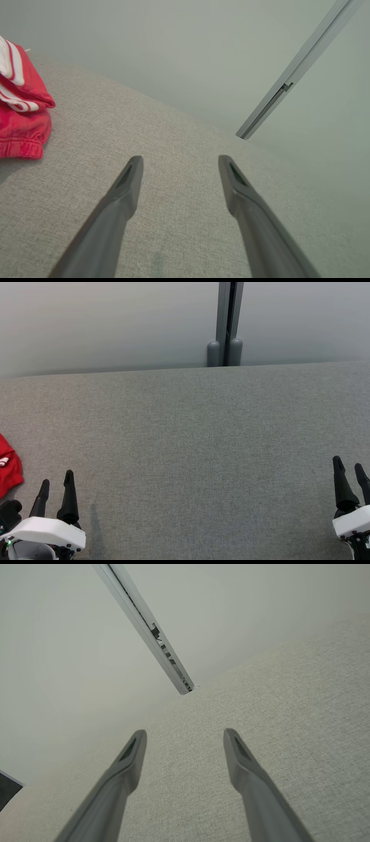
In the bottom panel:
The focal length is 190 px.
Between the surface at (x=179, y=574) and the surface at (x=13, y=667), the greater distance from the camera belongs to the surface at (x=13, y=667).
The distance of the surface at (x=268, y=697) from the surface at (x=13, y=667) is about 82.6 cm.
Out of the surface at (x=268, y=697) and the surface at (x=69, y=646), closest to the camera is the surface at (x=268, y=697).
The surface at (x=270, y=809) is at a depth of 6.1 cm.
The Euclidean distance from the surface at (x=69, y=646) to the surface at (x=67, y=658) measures 4.1 cm.
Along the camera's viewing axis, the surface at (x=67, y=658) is 65.7 cm out.
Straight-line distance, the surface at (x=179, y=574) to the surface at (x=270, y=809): 65.0 cm.
